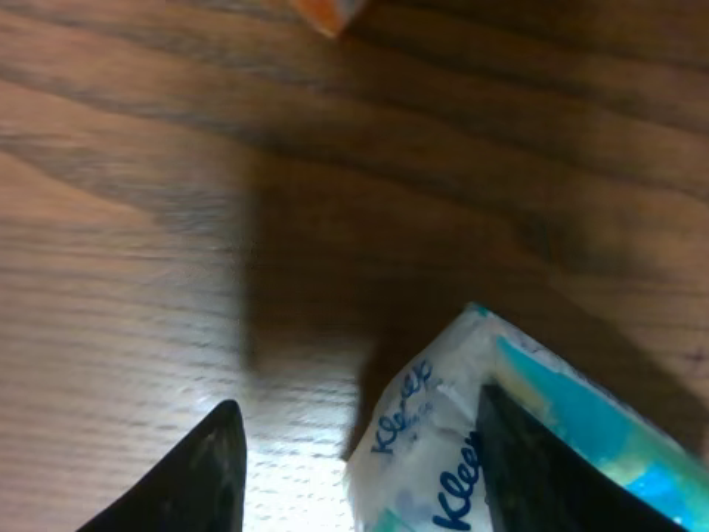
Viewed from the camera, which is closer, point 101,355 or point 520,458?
point 520,458

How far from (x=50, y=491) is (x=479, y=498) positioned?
0.334 feet

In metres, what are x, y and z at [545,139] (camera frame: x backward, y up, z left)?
(-0.104, 0.028, -0.042)

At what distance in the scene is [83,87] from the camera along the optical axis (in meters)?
0.101

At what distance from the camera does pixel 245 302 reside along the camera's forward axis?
0.358ft

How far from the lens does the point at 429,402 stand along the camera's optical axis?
95 millimetres

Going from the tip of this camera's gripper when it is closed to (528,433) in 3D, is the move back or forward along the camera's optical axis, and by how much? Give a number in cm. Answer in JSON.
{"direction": "back", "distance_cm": 2.1}

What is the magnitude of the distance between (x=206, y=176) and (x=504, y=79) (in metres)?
0.068

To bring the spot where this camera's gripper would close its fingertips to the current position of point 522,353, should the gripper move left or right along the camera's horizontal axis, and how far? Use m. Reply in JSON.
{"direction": "right", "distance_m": 0.034}

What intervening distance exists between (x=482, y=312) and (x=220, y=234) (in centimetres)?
6.0

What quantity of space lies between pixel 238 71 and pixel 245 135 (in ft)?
0.043

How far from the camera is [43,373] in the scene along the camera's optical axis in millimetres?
111

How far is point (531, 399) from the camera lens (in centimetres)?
9.0

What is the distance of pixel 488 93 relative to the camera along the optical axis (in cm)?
10.3

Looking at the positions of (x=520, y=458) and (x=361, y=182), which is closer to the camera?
(x=520, y=458)

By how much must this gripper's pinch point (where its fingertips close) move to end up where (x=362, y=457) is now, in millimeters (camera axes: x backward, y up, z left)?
(-7, -6, -3)

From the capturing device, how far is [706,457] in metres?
0.117

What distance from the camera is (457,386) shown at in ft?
0.308

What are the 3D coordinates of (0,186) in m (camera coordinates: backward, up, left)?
(-0.104, 0.017, 0.078)

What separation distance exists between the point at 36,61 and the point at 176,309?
61 mm

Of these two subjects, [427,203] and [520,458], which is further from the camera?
[427,203]

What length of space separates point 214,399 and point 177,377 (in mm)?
10

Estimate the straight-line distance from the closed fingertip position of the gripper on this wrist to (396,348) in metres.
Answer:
0.025

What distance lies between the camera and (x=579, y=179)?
10.6 centimetres

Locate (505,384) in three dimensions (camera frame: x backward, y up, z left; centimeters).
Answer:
(-9.2, -2.3, -2.9)
